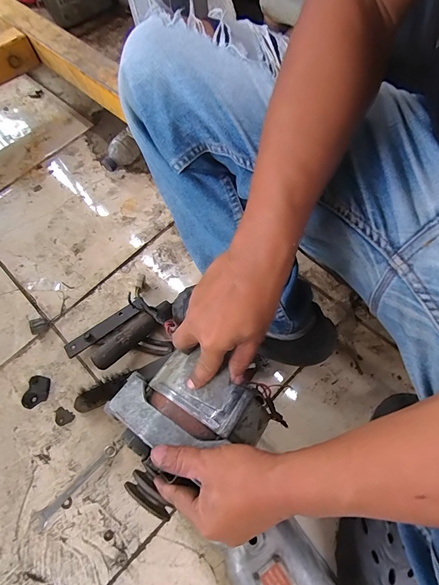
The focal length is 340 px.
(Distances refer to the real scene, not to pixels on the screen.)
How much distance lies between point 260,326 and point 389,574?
1.231ft

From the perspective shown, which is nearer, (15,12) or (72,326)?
(72,326)

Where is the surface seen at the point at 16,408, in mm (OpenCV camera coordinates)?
(-355, 203, 589)

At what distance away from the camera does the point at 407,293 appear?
0.983ft

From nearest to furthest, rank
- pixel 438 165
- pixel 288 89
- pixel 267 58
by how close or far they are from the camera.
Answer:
pixel 288 89
pixel 438 165
pixel 267 58

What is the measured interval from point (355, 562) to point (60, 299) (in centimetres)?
64.9

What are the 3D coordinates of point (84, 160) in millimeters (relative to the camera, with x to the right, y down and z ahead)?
(-344, -335, 857)

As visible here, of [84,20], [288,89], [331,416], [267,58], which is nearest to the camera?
[288,89]

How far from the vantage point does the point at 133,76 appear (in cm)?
32.7

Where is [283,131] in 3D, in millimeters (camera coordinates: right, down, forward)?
(50, -126, 263)

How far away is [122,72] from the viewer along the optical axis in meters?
0.332

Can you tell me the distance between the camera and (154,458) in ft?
1.026

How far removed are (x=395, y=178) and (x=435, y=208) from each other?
4.5 centimetres

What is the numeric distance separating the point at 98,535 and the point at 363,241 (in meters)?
0.544

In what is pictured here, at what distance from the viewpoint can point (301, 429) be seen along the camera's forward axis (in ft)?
1.788

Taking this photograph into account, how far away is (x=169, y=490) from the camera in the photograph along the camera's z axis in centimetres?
32.0

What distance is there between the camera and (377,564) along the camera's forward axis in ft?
1.360

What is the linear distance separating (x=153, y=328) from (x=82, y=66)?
611 millimetres

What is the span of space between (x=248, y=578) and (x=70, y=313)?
0.519m

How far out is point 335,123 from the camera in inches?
10.17

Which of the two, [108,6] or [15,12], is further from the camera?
[108,6]

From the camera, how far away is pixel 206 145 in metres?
0.352

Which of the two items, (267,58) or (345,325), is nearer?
(267,58)
